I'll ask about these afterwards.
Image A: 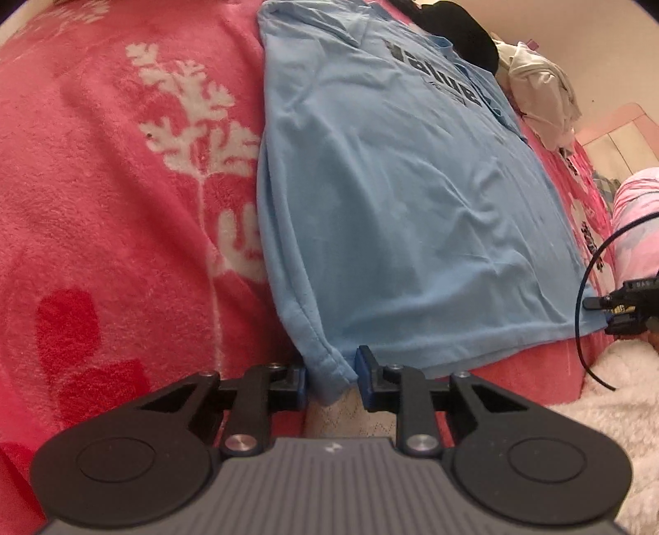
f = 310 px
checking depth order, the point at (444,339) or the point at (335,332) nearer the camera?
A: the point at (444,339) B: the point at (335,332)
B

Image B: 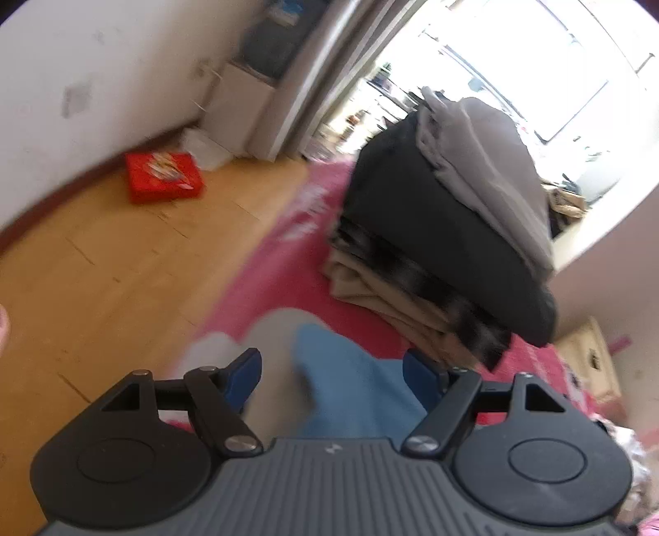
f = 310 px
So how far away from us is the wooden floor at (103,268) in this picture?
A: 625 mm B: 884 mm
A

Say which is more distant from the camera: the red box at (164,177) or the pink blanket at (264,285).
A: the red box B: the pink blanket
A

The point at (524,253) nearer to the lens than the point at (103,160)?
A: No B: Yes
B

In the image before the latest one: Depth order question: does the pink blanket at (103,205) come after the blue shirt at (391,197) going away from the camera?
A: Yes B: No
B

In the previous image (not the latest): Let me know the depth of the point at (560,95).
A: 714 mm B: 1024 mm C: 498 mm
C

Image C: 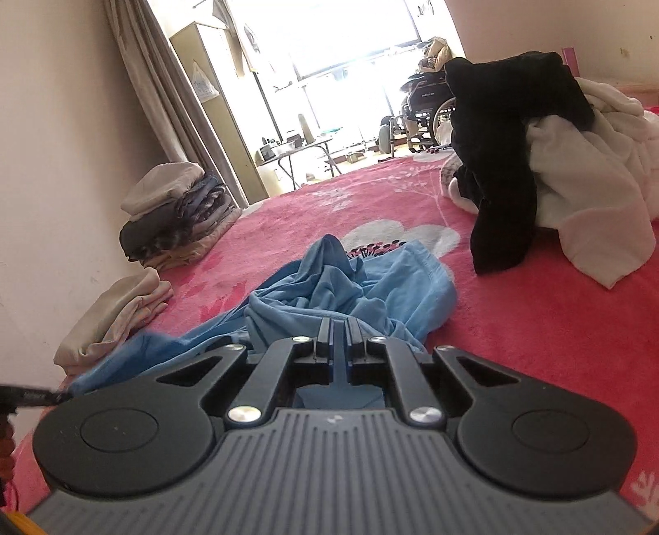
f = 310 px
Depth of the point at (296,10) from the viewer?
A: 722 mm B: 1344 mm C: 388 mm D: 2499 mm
D

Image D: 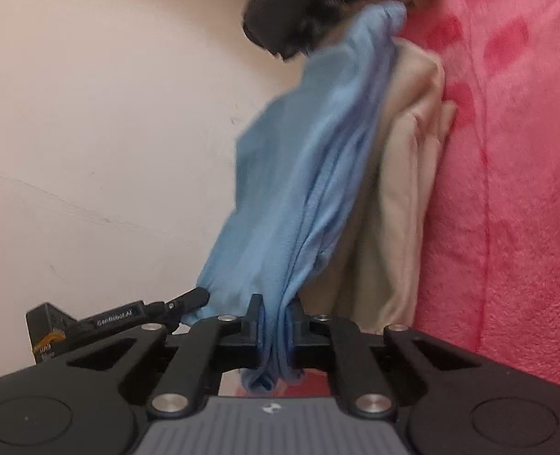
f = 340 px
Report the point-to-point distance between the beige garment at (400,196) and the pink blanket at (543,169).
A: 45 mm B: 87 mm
B

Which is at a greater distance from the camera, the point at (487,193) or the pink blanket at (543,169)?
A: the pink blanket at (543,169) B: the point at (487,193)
B

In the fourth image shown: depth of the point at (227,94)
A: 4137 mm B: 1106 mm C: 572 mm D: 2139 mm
B

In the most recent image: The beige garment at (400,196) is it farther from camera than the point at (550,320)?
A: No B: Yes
B

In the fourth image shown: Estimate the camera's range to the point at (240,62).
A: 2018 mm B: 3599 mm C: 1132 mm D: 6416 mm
C

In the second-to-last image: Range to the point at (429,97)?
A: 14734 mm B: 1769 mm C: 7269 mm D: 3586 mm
B

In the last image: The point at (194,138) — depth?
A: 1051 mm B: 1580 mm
A

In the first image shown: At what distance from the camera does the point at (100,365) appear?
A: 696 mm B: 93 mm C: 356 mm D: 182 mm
B

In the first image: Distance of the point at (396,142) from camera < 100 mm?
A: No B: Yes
A

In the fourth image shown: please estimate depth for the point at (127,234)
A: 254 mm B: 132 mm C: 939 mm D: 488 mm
C

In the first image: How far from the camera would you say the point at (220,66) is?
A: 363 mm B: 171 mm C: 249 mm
B

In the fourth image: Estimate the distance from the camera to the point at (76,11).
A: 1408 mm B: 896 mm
B

